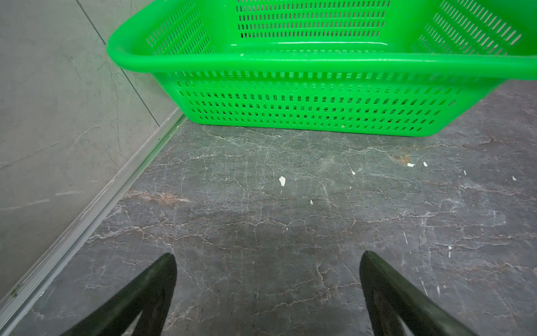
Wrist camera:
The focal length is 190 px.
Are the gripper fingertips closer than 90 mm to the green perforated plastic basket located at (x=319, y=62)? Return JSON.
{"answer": false}
